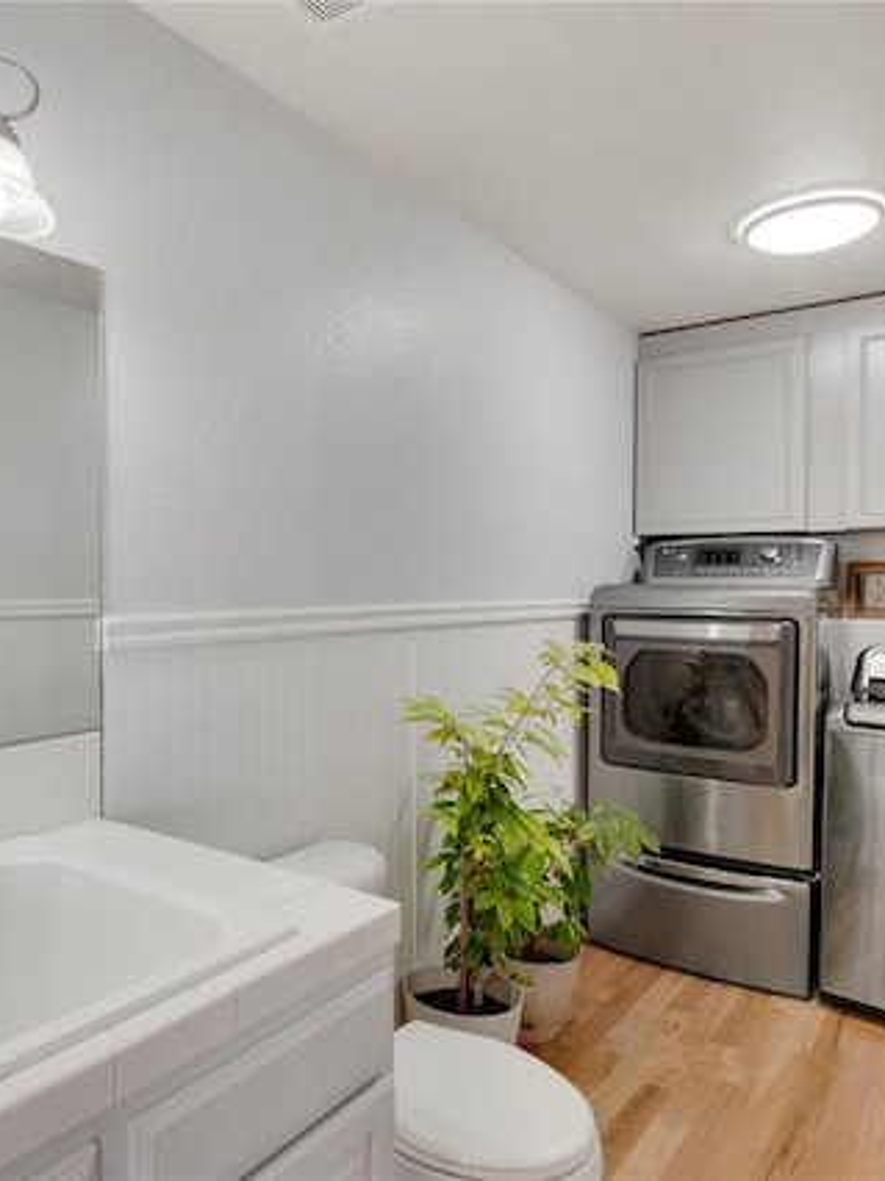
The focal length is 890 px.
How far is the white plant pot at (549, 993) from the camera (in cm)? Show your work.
Edges: (545, 958), (545, 1045)
Physical size: about 23.5 cm
Size in pixels = 1045 - 958 = 87 px
Depth = focal length * physical size / size in pixels = 890 * 23.5 / 87 = 240.4 cm
